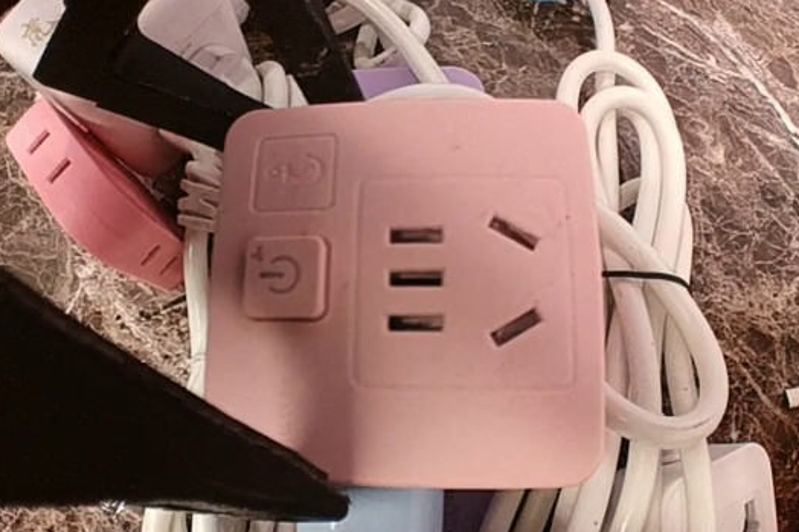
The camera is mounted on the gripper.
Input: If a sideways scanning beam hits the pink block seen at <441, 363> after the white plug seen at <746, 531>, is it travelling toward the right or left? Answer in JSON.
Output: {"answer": "left"}
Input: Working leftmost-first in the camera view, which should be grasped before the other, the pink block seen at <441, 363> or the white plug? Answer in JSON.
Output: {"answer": "the pink block"}
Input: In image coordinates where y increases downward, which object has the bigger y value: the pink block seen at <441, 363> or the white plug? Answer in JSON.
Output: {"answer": "the white plug"}
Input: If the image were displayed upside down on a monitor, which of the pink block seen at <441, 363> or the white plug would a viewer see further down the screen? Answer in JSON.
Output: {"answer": "the pink block"}
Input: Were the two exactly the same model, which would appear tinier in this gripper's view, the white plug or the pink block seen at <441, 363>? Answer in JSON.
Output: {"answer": "the white plug"}
